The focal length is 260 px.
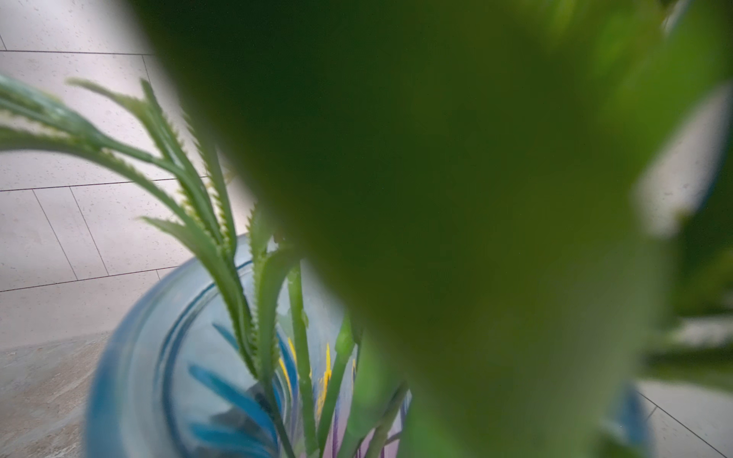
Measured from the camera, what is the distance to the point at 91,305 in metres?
0.364

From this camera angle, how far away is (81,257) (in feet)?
1.136

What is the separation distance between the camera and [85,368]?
1.083 ft

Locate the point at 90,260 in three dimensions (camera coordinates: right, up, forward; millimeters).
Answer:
(-367, -30, 350)

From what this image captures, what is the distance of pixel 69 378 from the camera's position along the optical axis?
0.320m

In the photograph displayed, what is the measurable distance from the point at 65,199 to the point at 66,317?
15.7 cm

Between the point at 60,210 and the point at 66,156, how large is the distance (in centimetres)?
6.8

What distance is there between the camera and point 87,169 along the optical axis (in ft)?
1.063

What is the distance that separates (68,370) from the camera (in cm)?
32.9

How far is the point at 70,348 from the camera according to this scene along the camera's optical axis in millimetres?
360

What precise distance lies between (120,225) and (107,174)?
0.065 metres

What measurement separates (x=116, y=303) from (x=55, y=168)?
0.180 m

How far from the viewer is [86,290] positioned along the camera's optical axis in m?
0.358

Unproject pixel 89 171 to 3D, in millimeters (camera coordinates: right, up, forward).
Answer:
(-341, 78, 325)

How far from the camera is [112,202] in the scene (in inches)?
13.41

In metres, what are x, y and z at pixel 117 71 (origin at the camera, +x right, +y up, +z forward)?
(-0.287, 0.183, 0.304)
